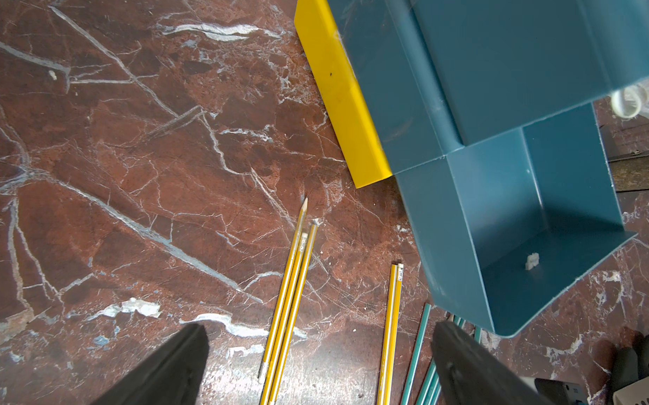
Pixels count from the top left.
From where the picture was taken, the spot at x=266, y=268 is about 0.250 meters away.
Along the camera's viewing axis, the spot at x=53, y=52 is 0.212 meters out.
Measured from the camera, the spot at x=191, y=327 is 0.087 meters away.
The depth gap between the spot at x=582, y=154 and the farther spot at x=549, y=356 is 0.128 meters.
The distance from the camera to the spot at x=399, y=376 is 0.282 meters.
The depth at the spot at x=100, y=292 is 0.204 meters.
